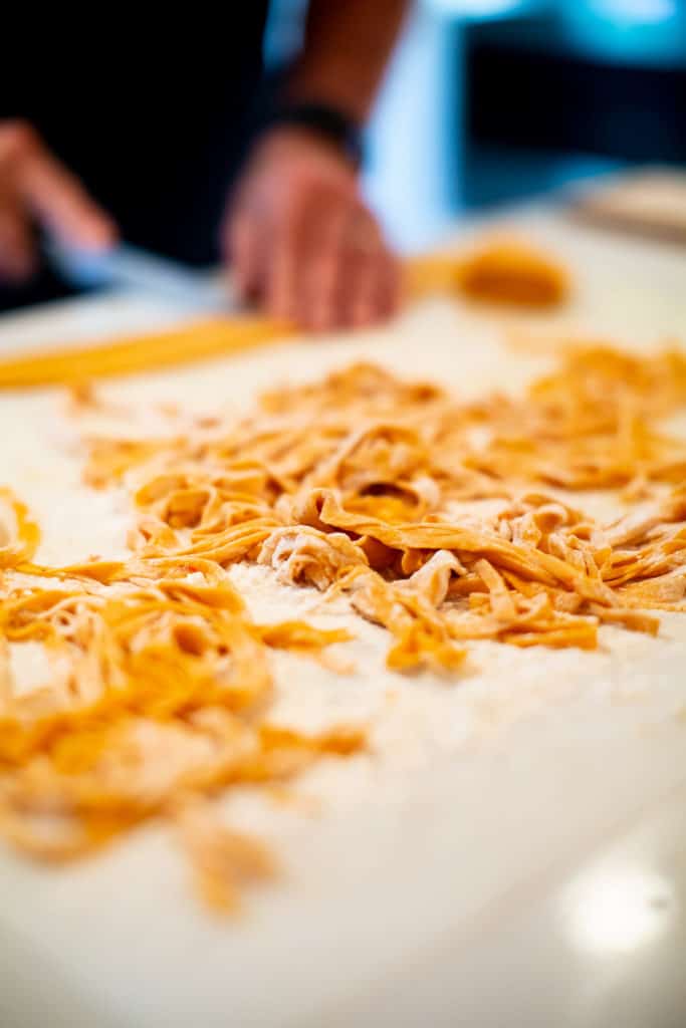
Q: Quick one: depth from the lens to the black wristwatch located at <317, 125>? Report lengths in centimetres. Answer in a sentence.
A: The camera sees the black wristwatch located at <317, 125> at a depth of 104.2 cm.
